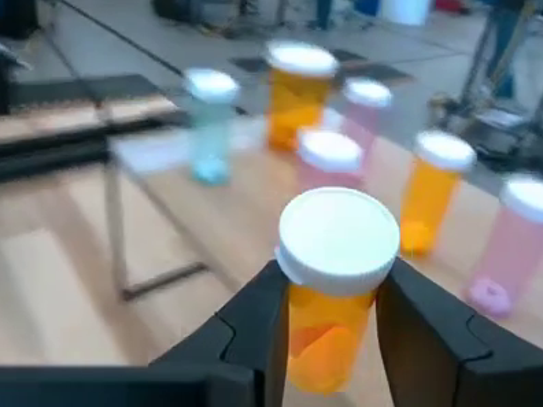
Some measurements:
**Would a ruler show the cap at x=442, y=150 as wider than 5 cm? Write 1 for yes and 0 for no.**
0

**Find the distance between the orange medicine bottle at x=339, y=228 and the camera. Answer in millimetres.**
101 mm

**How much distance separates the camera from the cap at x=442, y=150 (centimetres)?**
21.2 cm

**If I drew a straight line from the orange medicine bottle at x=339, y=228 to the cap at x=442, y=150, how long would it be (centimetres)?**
13.1 cm

